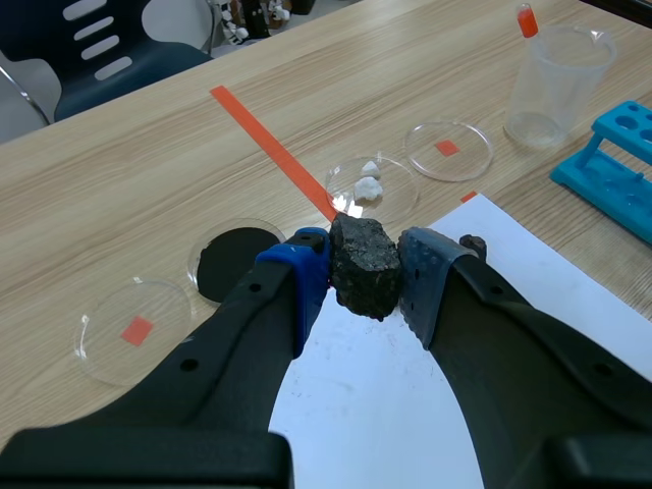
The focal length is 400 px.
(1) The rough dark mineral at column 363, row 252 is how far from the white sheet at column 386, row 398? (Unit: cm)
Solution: My estimate is 18 centimeters.
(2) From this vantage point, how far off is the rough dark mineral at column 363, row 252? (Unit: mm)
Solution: Maybe 146 millimeters.
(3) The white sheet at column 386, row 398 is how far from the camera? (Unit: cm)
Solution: Close to 28 centimeters.
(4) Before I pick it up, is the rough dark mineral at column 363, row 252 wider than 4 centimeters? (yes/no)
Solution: no
